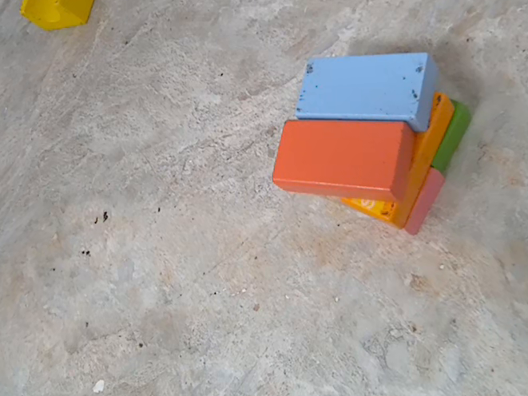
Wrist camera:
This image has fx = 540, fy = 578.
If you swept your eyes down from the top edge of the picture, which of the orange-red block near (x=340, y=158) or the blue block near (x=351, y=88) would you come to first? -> the blue block
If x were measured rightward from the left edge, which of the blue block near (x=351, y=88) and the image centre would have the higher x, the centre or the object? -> the object
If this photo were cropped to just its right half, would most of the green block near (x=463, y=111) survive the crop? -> yes
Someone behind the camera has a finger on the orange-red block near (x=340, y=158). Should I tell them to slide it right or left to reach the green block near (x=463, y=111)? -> right
